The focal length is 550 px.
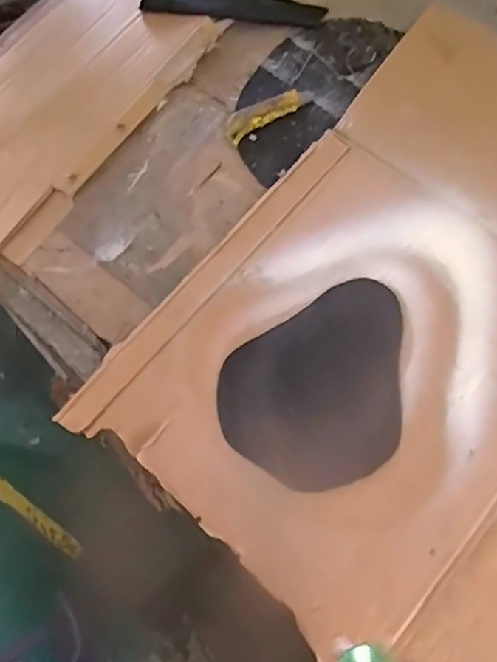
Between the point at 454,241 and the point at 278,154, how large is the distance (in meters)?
0.277

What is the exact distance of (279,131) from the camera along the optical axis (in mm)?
818

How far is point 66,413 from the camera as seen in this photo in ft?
2.292

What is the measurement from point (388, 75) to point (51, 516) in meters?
1.300

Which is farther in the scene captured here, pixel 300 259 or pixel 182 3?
pixel 182 3

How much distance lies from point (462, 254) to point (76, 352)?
0.535 metres

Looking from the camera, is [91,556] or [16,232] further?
[91,556]

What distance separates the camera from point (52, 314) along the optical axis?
76.3 centimetres

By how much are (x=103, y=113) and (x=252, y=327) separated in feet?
1.320

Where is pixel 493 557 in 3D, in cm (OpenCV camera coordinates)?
(27.4, 25.3, 62.1)

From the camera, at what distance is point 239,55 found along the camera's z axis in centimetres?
85.8

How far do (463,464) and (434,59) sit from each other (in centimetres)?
57.2

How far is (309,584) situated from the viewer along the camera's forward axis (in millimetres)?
617

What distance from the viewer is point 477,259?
729 mm

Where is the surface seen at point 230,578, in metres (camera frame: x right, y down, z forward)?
(-0.044, 0.610, 1.359)

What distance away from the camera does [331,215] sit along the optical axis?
2.521 feet

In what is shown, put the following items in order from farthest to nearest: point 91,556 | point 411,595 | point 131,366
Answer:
point 91,556, point 131,366, point 411,595

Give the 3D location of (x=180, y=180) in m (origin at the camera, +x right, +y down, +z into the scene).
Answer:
(-0.098, -0.218, 0.794)

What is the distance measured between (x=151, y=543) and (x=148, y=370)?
85.0 cm

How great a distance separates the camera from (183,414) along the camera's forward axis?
2.296 feet

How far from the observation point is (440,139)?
2.588ft

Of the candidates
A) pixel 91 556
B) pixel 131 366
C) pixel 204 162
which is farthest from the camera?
pixel 91 556

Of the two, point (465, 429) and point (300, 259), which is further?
point (300, 259)
